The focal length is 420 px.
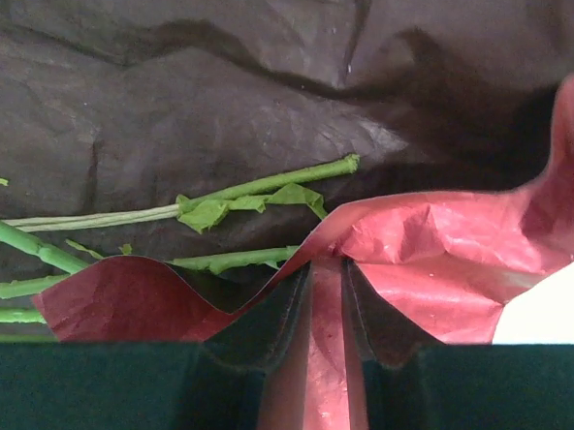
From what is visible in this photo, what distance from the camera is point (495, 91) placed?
0.515 feet

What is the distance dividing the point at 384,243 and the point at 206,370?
4.95 inches

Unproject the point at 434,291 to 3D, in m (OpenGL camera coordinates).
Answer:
(0.060, -0.031, -0.165)

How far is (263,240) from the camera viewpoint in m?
0.18

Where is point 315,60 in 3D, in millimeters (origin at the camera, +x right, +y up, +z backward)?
(11, 58, -157)

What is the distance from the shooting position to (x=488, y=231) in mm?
155

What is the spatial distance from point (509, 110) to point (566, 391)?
0.507ft

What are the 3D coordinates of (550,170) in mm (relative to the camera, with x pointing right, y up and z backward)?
(101, 17, -152)

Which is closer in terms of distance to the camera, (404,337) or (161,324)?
(404,337)

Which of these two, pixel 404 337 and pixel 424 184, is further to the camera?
pixel 424 184

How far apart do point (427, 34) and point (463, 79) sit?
0.02 metres

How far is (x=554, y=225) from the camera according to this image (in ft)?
0.49

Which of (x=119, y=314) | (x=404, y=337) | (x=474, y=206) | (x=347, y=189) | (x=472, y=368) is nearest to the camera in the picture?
(x=472, y=368)

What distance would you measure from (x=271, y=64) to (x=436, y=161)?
75 mm

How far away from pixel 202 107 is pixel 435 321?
5.00 inches

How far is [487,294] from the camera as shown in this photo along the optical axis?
0.17m

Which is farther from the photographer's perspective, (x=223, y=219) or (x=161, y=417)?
(x=223, y=219)

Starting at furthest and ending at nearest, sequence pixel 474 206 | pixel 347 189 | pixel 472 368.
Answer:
pixel 347 189
pixel 474 206
pixel 472 368

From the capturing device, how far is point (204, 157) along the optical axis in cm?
17.0

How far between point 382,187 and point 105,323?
109 mm

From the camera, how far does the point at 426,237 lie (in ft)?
0.51

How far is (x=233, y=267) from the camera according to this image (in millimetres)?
179

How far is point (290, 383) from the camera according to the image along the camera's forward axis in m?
0.08
